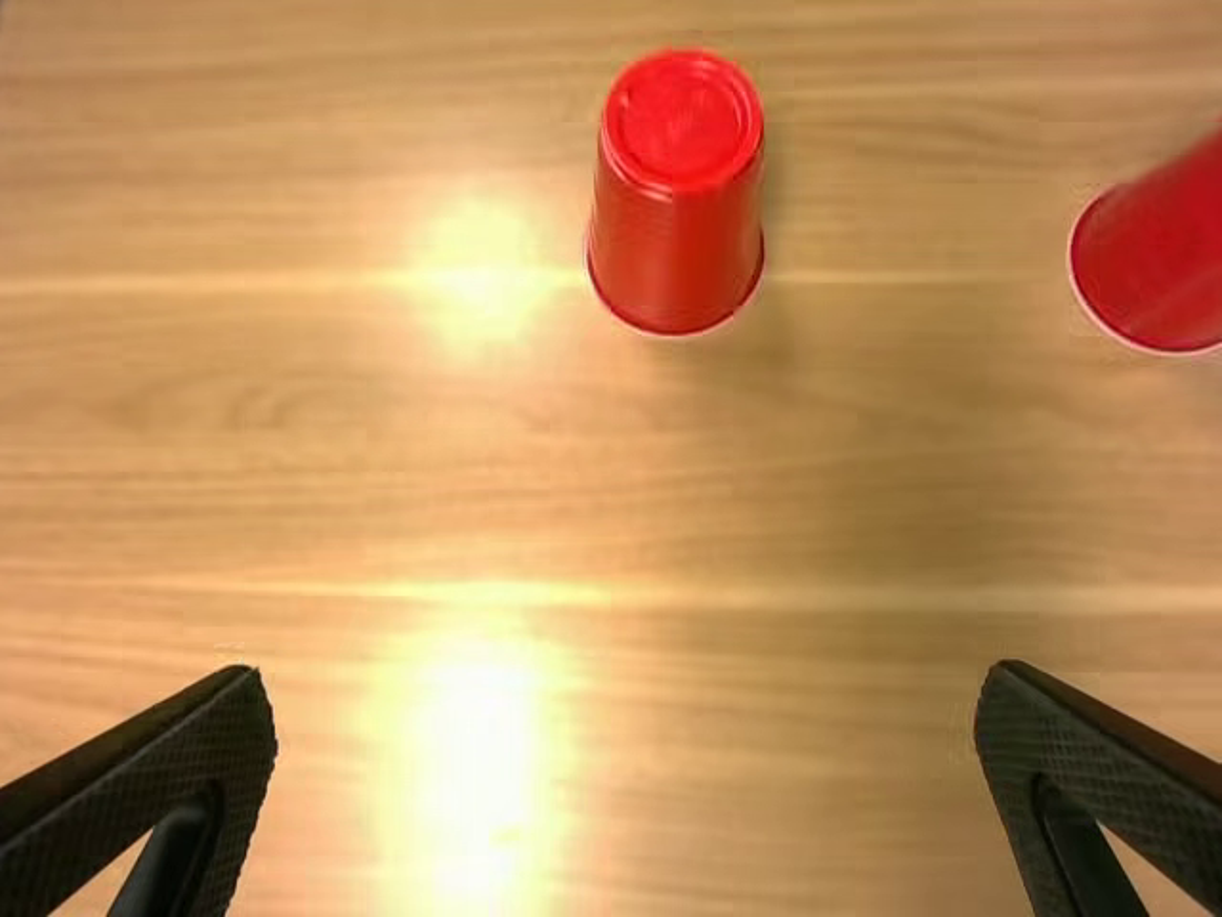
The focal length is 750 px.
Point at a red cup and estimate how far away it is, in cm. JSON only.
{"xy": [676, 239], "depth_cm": 30.8}
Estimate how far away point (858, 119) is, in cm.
40.4
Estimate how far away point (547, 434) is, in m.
0.381
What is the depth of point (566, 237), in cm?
39.9
